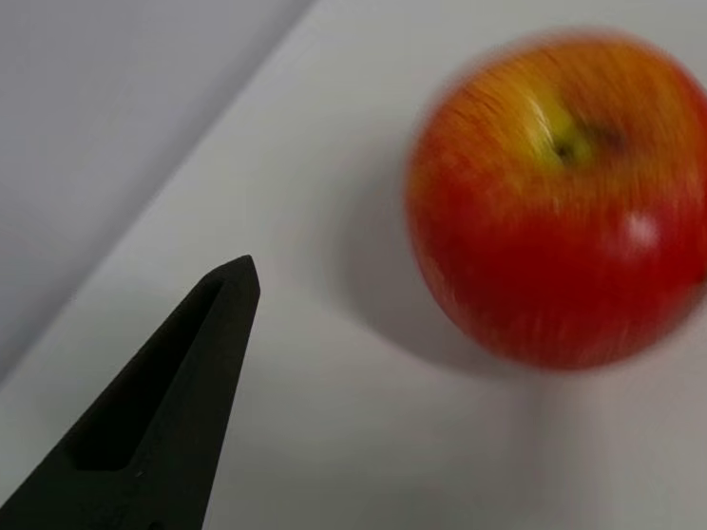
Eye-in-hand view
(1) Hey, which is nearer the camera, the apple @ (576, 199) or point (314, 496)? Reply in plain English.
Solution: Checking the apple @ (576, 199) against point (314, 496), the one with less depth is the apple @ (576, 199).
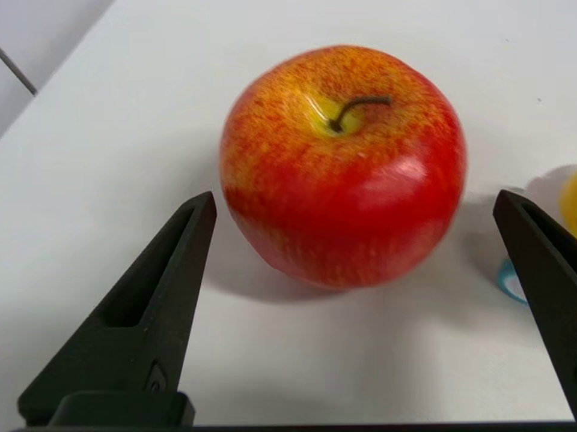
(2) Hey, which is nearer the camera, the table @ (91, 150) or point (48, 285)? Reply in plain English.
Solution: Checking the table @ (91, 150) against point (48, 285), the one with less depth is point (48, 285).
